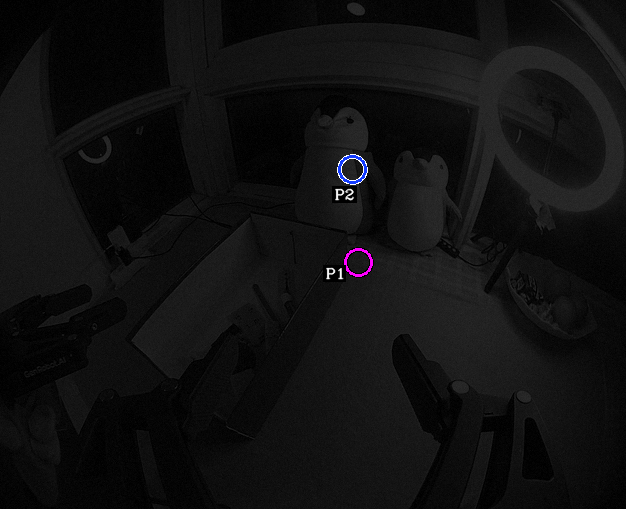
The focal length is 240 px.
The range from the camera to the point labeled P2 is 42.4 cm.
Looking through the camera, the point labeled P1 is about 46.8 cm away.
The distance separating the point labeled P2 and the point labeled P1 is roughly 18.2 cm.
